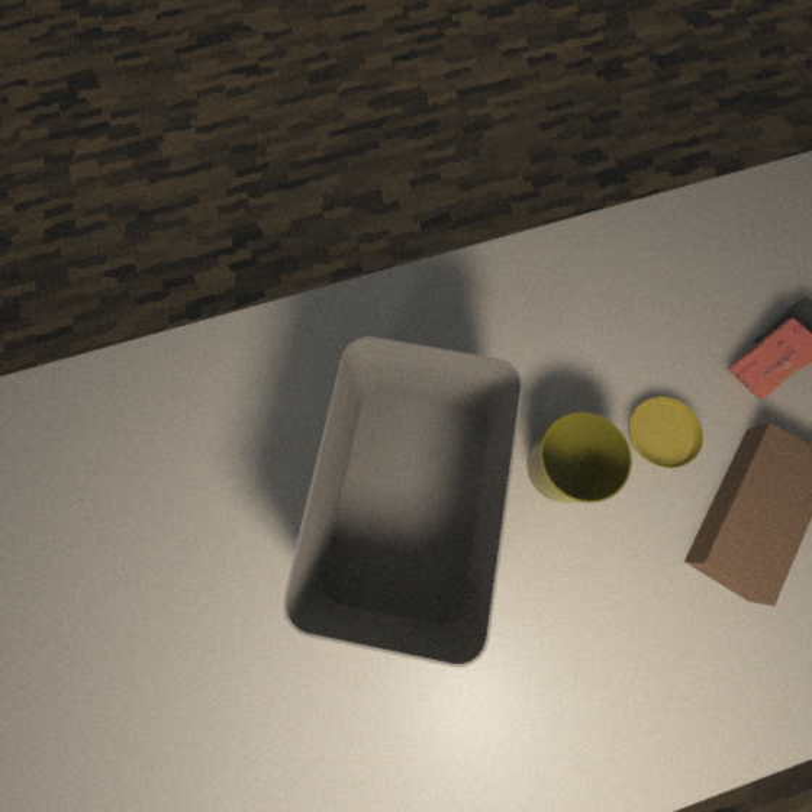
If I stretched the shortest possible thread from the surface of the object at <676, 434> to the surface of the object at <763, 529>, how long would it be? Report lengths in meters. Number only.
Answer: 0.049
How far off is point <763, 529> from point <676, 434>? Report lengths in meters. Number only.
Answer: 0.151
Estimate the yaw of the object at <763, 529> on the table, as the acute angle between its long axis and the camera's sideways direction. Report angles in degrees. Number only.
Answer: 57
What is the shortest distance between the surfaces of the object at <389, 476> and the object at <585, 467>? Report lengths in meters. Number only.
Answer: 0.049
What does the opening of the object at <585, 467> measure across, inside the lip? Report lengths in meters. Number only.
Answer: 0.104
